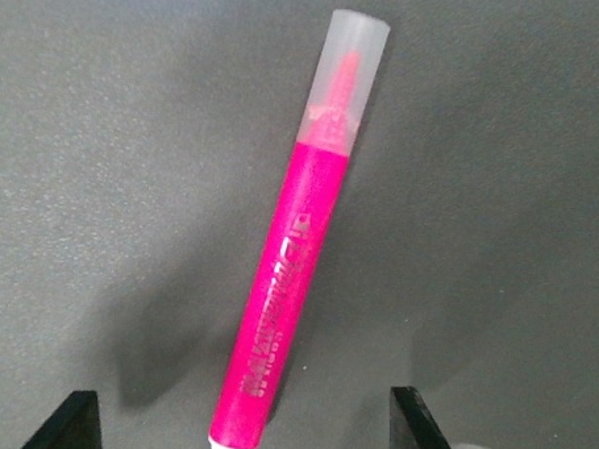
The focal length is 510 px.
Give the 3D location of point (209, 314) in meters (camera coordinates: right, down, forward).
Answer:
(-0.028, 0.028, 0.158)

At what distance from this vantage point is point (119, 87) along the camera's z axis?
0.467 ft

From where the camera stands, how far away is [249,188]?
0.496 feet

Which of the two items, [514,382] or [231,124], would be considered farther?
[514,382]

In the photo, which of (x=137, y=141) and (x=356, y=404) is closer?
(x=137, y=141)

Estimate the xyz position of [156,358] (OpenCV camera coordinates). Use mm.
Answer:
(-45, 43, 159)

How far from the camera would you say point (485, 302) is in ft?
0.542

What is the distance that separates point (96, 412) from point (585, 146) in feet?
0.549

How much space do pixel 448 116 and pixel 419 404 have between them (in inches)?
3.25

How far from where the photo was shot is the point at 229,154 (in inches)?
5.86

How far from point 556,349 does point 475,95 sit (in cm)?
8.8

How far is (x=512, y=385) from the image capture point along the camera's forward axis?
0.172 meters

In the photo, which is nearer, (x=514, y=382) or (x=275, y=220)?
(x=275, y=220)

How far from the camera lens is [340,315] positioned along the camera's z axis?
0.162 m

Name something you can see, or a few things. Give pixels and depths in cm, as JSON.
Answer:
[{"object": "pink marker", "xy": [295, 264], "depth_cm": 14.5}]

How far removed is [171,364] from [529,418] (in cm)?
12.2

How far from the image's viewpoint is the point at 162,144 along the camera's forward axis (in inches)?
5.76

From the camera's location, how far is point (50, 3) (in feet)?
0.447
